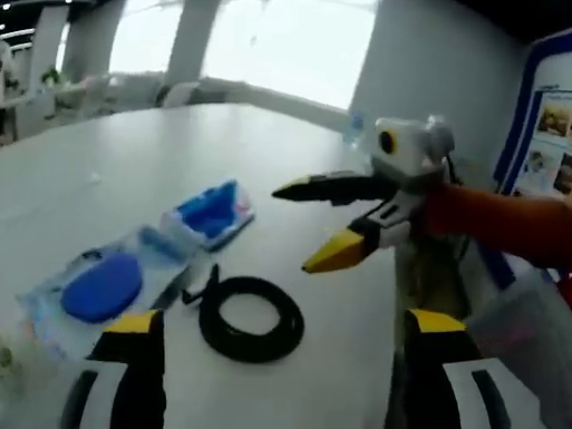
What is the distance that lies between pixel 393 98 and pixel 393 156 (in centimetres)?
207.7

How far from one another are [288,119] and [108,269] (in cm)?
154.5

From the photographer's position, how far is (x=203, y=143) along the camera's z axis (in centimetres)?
67.9

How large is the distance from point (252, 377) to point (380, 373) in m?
0.136

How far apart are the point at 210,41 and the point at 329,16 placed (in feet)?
4.549

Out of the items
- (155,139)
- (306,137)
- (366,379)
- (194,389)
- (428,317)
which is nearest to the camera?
(428,317)

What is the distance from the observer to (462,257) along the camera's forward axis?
1666 mm

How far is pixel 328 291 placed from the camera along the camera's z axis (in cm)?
29.4

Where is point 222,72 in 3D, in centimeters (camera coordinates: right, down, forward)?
(-72.1, -161.9, 228.9)

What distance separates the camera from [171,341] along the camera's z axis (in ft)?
0.586

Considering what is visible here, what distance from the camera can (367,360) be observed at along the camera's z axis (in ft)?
0.692

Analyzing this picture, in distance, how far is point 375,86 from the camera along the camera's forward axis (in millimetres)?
1828

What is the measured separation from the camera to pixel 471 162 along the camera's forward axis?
163.4cm

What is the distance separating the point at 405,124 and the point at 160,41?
11.983ft

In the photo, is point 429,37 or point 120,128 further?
point 429,37

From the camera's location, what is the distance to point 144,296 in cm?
19.6

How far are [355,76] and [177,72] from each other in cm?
213.2

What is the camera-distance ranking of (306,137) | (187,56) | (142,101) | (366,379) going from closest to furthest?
1. (366,379)
2. (306,137)
3. (142,101)
4. (187,56)

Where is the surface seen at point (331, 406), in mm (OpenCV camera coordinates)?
(42, 175, 160)

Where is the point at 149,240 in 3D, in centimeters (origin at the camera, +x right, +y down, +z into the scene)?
(-16.8, 3.2, 25.7)

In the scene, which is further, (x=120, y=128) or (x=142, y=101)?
(x=142, y=101)

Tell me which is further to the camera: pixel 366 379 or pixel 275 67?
pixel 275 67

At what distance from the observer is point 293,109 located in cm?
220.4
